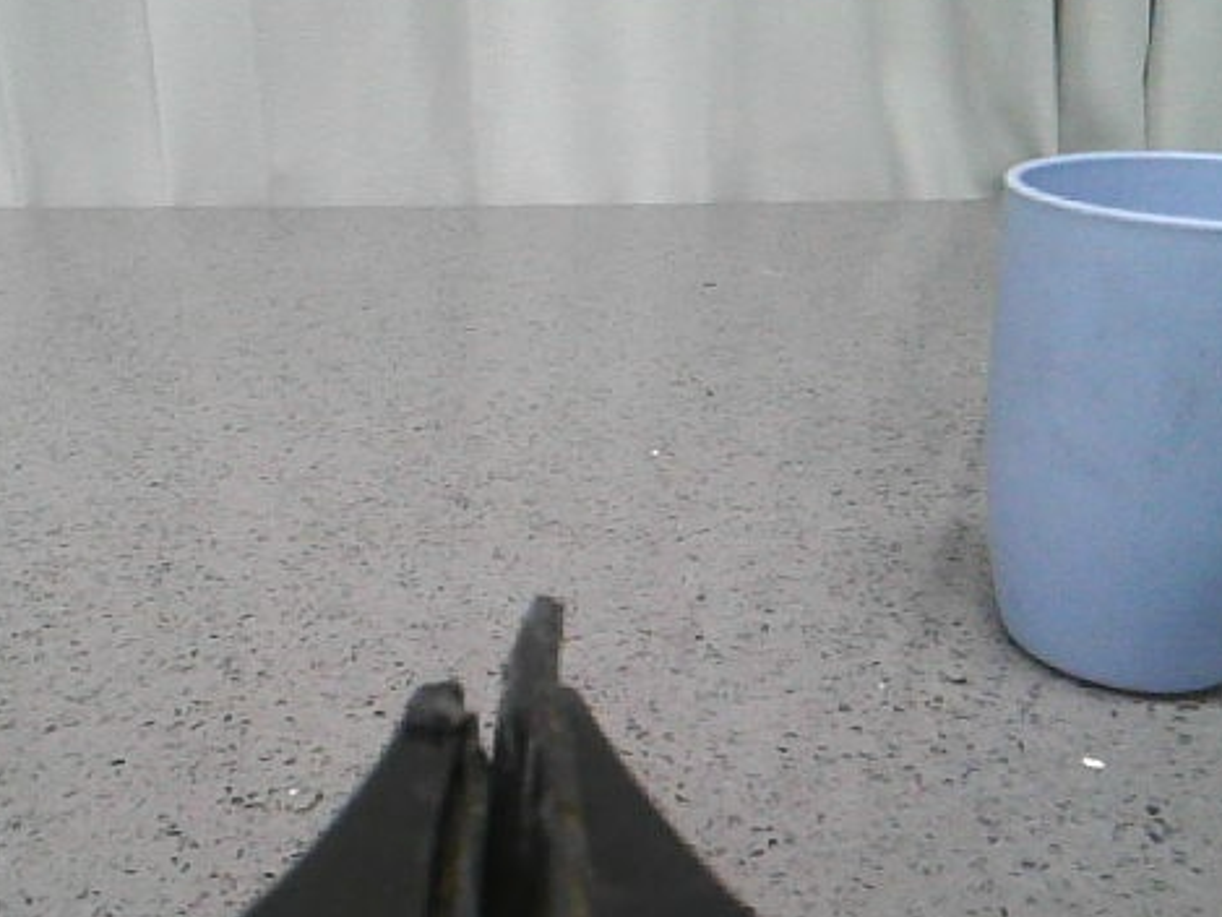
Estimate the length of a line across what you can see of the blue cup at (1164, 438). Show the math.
Actual size ≈ 12.0 cm
Endpoints: (1164, 155), (1164, 691)
Apparent size = 691 − 155 = 536 px
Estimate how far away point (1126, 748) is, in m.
0.263
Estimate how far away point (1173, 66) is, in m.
0.735
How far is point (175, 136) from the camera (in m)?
0.752
